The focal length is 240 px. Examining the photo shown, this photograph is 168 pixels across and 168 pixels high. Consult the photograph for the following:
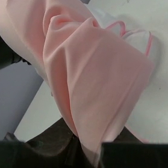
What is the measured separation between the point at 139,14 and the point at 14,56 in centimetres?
34.7

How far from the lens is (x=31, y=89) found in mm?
882

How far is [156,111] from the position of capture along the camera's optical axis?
41.5 cm

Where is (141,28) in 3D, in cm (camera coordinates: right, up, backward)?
(13.9, 13.6, -56.1)

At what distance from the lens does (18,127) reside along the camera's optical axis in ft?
2.68

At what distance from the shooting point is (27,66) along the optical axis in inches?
33.87

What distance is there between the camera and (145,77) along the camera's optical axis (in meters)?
0.10

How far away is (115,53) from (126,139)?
0.119 ft

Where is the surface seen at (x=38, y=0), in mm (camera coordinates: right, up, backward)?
(-23, 43, -120)

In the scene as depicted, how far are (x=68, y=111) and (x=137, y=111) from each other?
0.37 m

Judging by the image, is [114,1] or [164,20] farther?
[114,1]

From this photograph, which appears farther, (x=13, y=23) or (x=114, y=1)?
(x=114, y=1)

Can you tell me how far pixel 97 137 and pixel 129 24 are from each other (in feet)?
1.83

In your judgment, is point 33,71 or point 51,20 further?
point 33,71

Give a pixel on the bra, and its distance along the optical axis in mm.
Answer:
(137, 39), 552 mm

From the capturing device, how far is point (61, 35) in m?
0.10

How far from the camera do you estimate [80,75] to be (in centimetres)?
9.5

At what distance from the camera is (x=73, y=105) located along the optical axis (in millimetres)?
95
